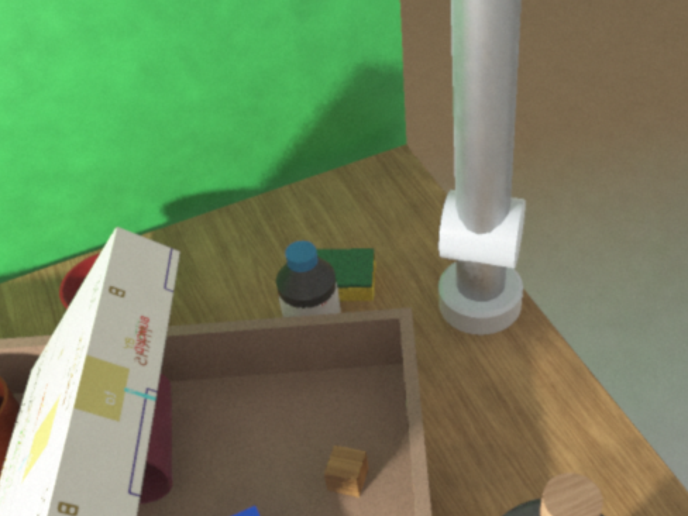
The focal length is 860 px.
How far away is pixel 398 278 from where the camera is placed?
971 millimetres

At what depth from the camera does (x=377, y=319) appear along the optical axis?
833 millimetres

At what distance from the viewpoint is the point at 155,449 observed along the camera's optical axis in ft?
2.50

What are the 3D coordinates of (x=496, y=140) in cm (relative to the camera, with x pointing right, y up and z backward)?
(12.9, 9.9, -72.6)

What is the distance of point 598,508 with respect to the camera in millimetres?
422

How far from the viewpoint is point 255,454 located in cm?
82.3

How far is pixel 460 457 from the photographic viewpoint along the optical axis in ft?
2.63

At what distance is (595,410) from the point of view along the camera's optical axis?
0.82 m

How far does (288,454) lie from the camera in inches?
32.26

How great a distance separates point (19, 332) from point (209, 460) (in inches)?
11.42

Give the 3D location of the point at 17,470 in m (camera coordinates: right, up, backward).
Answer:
(-0.253, -0.165, -0.682)
